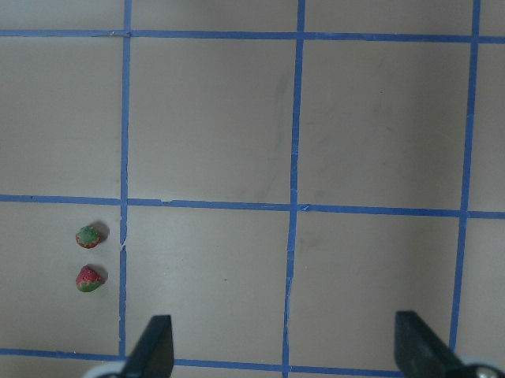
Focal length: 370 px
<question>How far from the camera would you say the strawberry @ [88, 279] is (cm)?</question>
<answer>51.7</answer>
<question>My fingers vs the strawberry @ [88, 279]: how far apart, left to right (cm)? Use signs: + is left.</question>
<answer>24.8</answer>
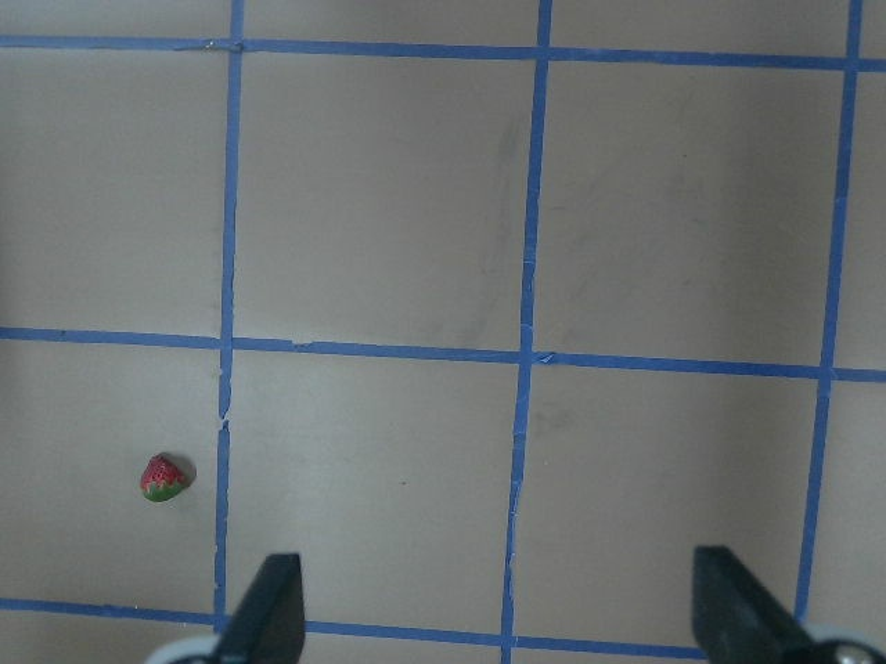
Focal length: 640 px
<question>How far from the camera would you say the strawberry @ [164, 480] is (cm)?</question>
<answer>51.4</answer>
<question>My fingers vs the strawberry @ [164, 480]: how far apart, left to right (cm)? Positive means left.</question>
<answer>24.1</answer>
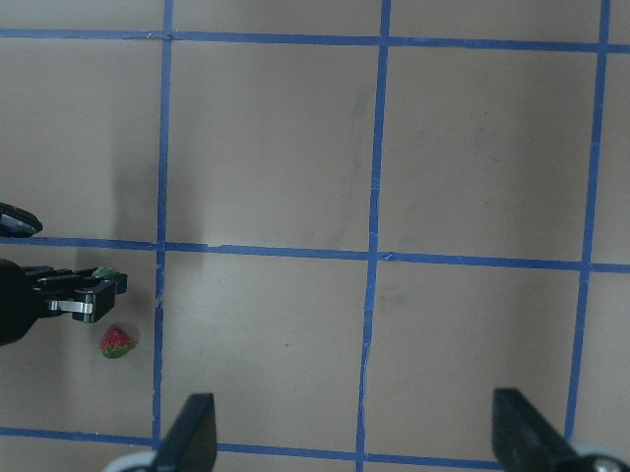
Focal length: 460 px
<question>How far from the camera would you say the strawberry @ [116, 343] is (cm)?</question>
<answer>51.7</answer>
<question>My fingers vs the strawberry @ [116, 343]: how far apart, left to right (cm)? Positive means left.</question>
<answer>24.2</answer>
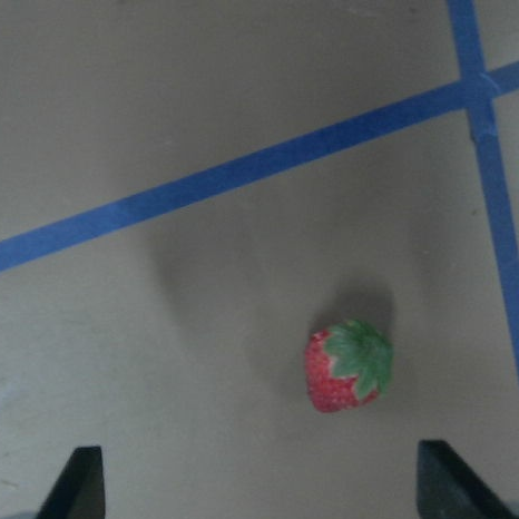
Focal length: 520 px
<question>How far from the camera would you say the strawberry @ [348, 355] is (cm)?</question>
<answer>18.1</answer>
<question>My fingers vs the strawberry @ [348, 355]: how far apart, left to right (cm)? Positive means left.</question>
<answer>-3.3</answer>
